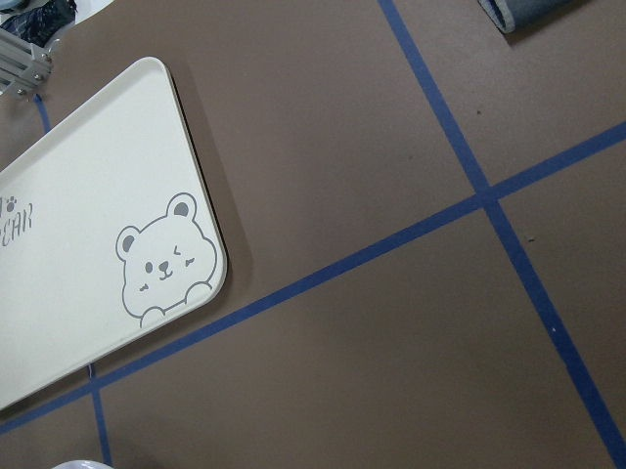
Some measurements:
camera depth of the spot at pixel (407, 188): 32.7 centimeters.
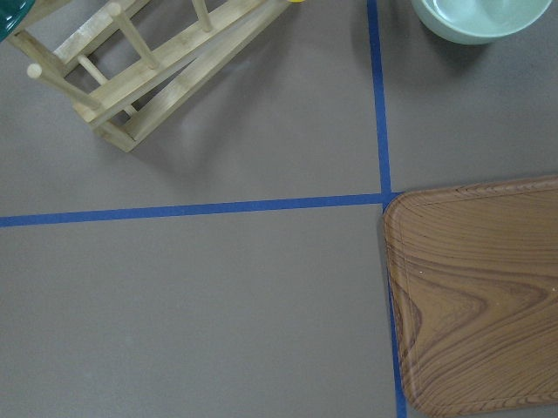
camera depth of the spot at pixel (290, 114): 40.9 centimeters.
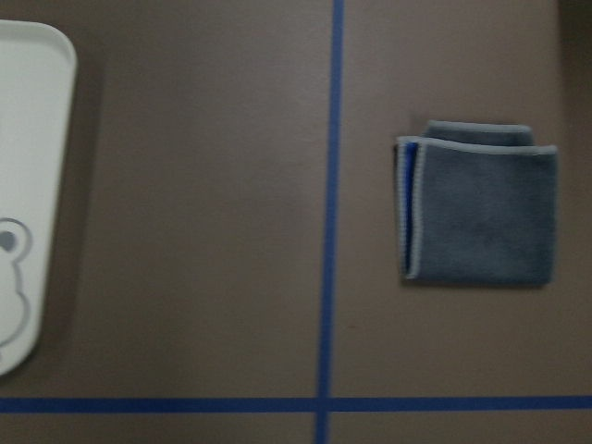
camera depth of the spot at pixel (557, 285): 37.0 centimeters.
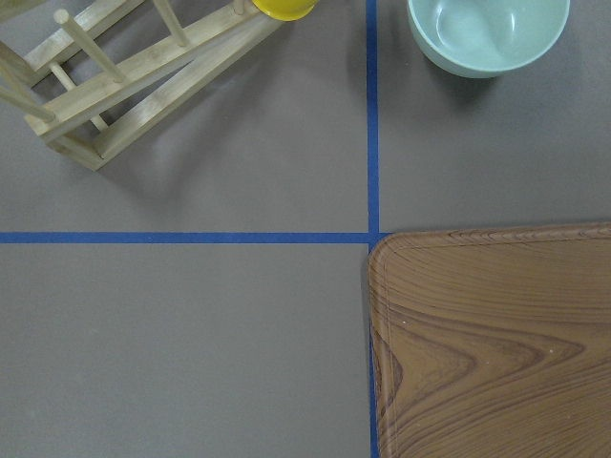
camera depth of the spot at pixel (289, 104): 41.5 centimeters.
